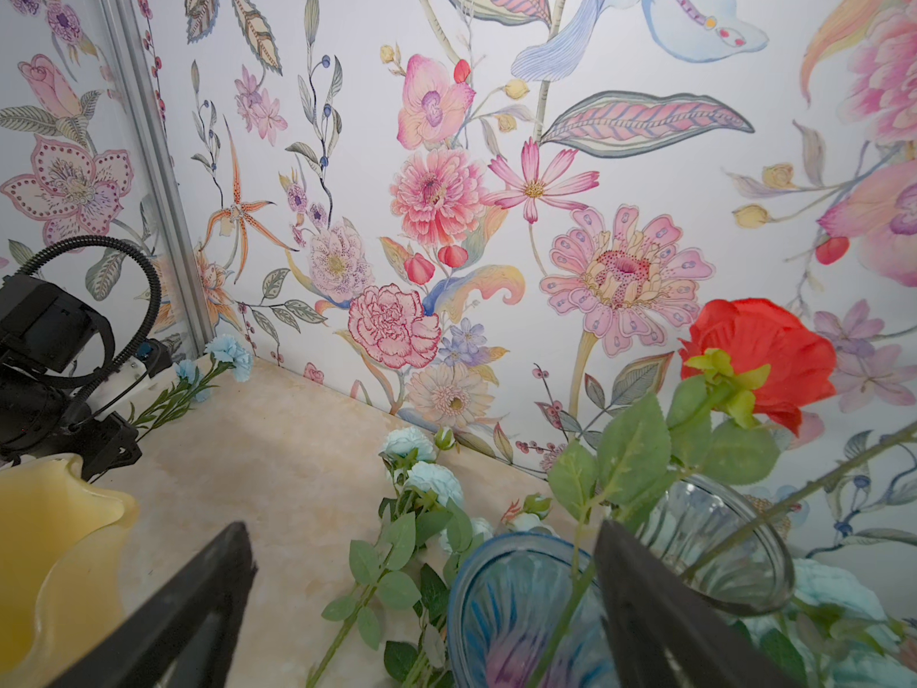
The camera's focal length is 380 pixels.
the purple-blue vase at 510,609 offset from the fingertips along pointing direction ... 6.5 centimetres
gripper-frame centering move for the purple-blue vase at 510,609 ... right by 4.9 centimetres; down by 13.9 centimetres
